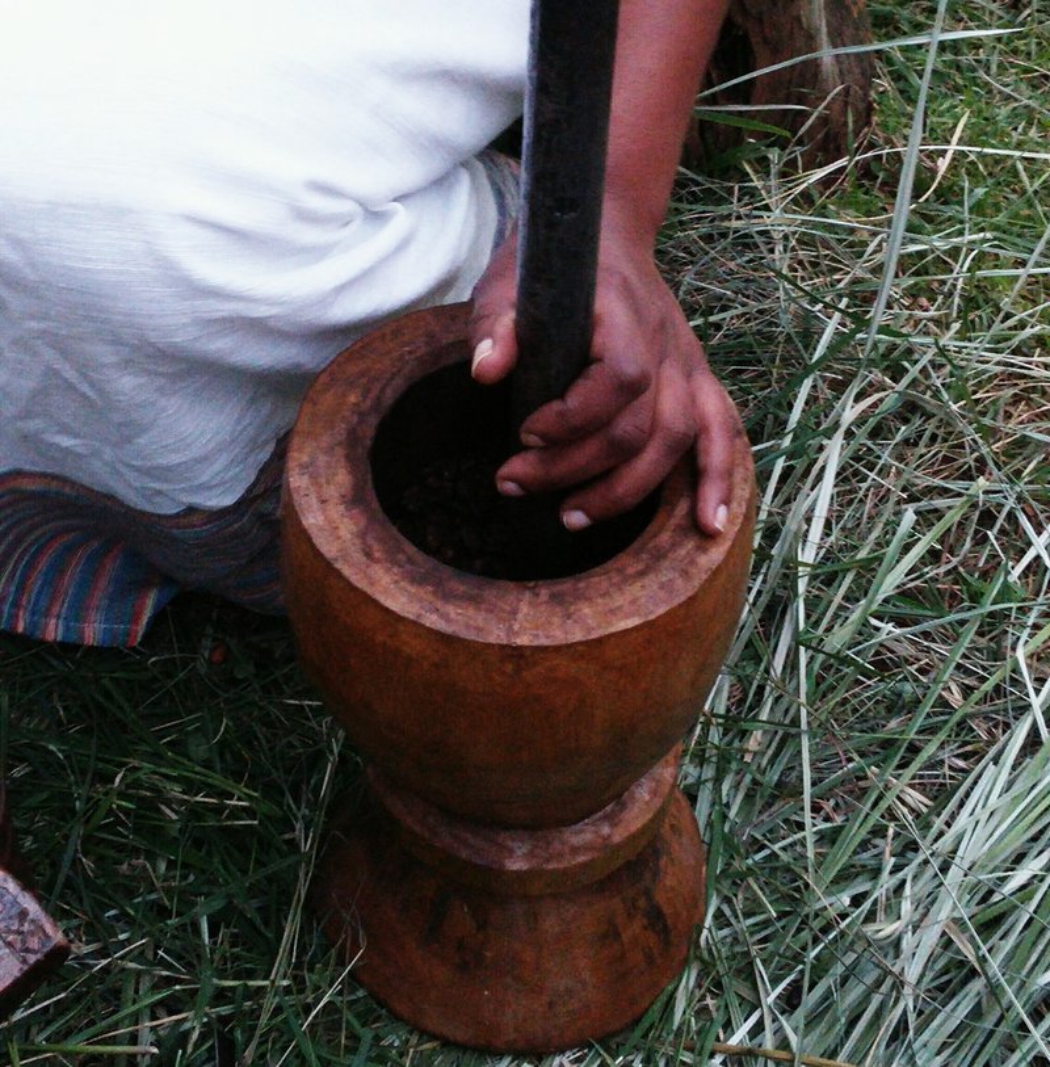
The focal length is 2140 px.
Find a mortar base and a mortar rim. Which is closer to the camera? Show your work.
Mortar base: pixel (512, 937), depth ≈ 91.1 cm
Mortar rim: pixel (445, 587), depth ≈ 75.9 cm
Comparison: 75.9 < 91.1
Closer to the camera: mortar rim
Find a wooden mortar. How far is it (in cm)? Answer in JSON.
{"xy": [499, 725], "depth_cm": 75.7}
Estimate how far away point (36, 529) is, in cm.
100.0
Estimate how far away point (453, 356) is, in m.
0.84
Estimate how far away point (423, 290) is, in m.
0.90
